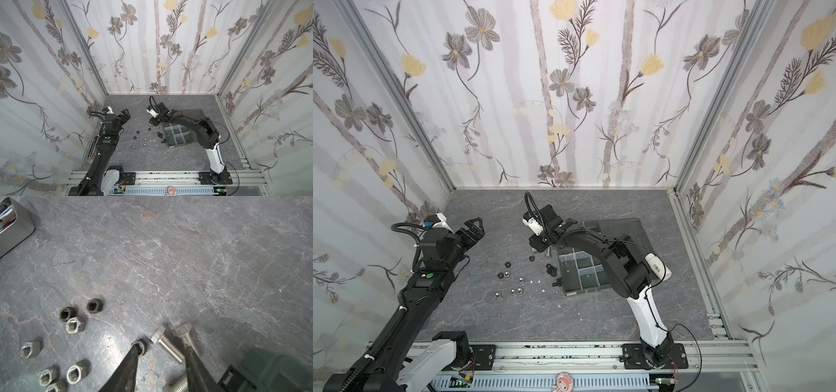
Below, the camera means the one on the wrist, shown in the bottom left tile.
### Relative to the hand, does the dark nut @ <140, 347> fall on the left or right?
Left.

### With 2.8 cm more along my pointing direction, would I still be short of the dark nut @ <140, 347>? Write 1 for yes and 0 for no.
1

